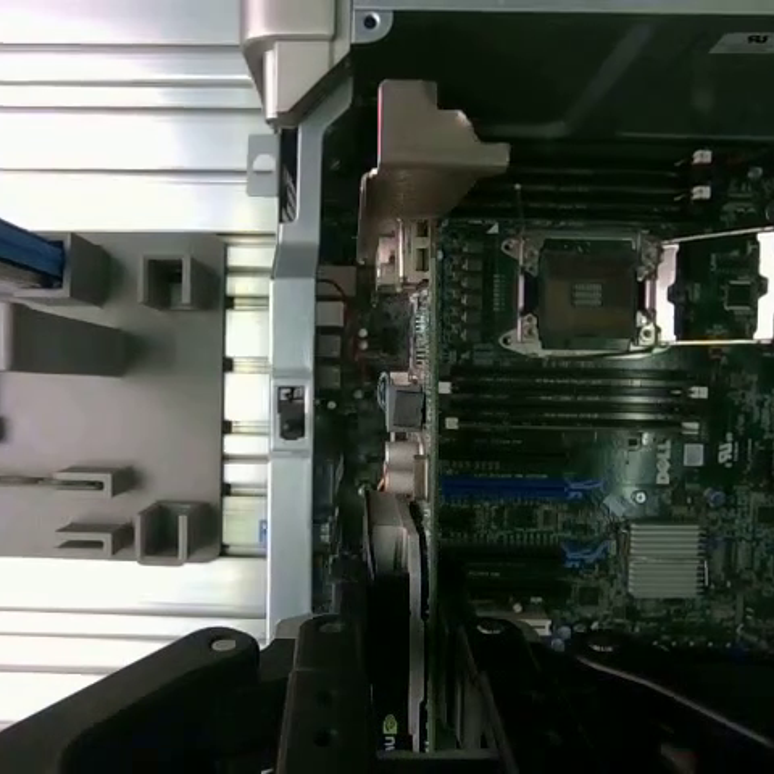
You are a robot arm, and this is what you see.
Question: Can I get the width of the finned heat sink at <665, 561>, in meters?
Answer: about 0.044 m

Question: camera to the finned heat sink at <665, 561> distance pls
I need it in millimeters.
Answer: about 375 mm

